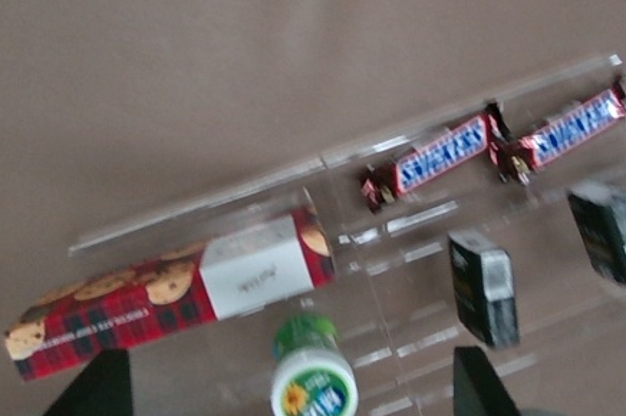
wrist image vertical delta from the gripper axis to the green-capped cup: 11.3 cm down
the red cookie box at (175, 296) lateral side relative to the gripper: left
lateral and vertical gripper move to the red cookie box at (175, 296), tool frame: 10.4 cm left, then 7.3 cm down
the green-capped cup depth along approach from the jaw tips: 18.6 cm
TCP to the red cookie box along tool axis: 23.3 cm
